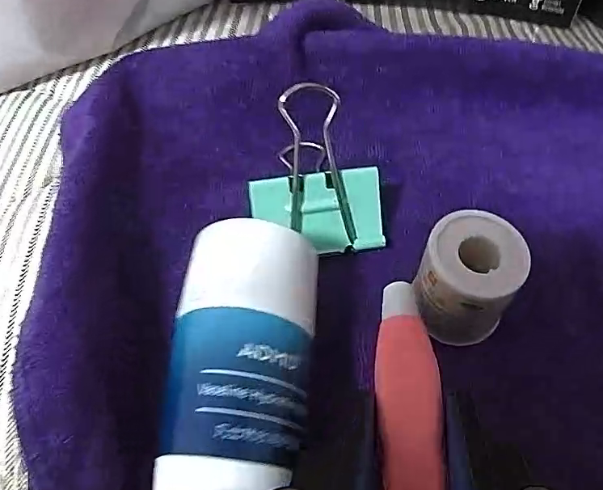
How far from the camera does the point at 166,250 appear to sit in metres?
0.163

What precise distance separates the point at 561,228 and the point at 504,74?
0.069 metres

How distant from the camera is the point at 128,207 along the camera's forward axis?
6.27 inches

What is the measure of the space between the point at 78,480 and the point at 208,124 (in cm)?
12.7

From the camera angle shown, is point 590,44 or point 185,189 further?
point 590,44

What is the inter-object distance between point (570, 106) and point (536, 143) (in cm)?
2.6

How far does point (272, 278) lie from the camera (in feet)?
0.393

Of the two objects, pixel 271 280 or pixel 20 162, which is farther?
pixel 20 162

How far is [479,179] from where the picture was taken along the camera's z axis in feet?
0.583

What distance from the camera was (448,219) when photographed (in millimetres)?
132

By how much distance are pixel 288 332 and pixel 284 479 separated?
0.034m

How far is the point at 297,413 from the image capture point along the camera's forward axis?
0.109 meters

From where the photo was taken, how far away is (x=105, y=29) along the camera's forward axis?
224 millimetres

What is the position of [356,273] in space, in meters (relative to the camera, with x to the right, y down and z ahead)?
(0.017, 0.009, 0.157)

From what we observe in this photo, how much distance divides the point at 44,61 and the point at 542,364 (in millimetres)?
262

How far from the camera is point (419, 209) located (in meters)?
0.171

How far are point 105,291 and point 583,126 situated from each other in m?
0.199

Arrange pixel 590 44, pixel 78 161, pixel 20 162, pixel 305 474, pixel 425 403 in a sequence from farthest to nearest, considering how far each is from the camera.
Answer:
pixel 590 44 > pixel 20 162 > pixel 78 161 > pixel 425 403 > pixel 305 474

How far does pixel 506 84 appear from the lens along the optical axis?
18.5cm

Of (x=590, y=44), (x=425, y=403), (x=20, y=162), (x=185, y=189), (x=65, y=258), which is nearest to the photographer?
(x=425, y=403)

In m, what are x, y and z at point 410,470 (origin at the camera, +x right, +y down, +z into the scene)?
(0.022, 0.049, 0.099)

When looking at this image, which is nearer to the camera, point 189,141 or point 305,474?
point 305,474

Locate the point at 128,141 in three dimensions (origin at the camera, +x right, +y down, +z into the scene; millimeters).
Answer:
(-63, -37, 168)
